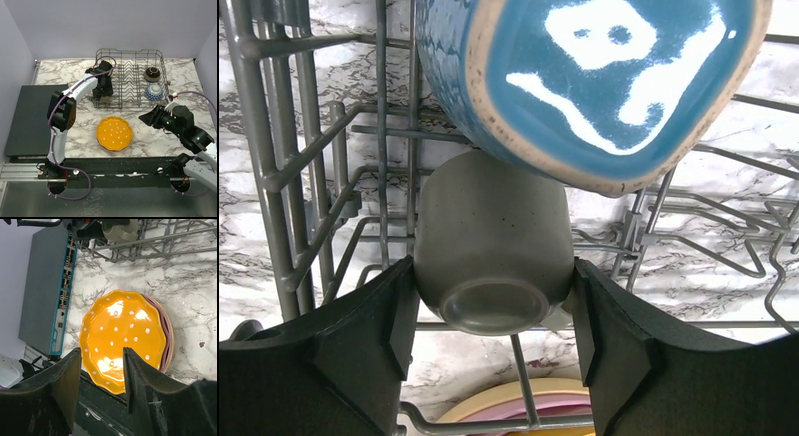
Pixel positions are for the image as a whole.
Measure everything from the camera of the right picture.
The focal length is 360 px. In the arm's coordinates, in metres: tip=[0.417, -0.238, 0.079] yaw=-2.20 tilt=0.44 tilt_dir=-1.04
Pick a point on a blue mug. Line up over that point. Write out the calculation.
Blue mug: pixel (600, 82)
Going straight down, the gripper lands at: (496, 267)
Gap right in the image ≈ 0.010 m
Gap up in the image ≈ 0.078 m
Image right, in the arm's axes = (cos(yaw), sin(yaw)) = (cos(-2.20), sin(-2.20)) = (-0.589, -0.808)
Image up, in the arm's axes = (-sin(yaw), cos(yaw)) = (0.808, -0.589)
Move = gap right · image right + gap up · image up = 0.010 · (-0.589, -0.808) + 0.078 · (0.808, -0.589) = (0.057, -0.054) m
New position = tip + move = (0.417, -0.238) + (0.057, -0.054) = (0.474, -0.292) m
Length of the move = √(0.057² + (-0.054)²) = 0.079 m
Lined up before the move (within 0.02 m)? 0.079 ≥ 0.02, so no
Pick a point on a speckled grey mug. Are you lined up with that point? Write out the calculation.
Speckled grey mug: pixel (491, 246)
Going straight down, the gripper lands at: (496, 267)
Gap right in the image ≈ -0.005 m
Gap up in the image ≈ 0.024 m
Image right, in the arm's axes = (cos(yaw), sin(yaw)) = (cos(-2.20), sin(-2.20)) = (-0.589, -0.808)
Image up, in the arm's axes = (-sin(yaw), cos(yaw)) = (0.808, -0.589)
Move = gap right · image right + gap up · image up = -0.005 · (-0.589, -0.808) + 0.024 · (0.808, -0.589) = (0.022, -0.010) m
New position = tip + move = (0.417, -0.238) + (0.022, -0.010) = (0.439, -0.248) m
Length of the move = √(0.022² + (-0.010)²) = 0.024 m
Lined up (within 0.02 m)? 0.024 ≥ 0.02, so no
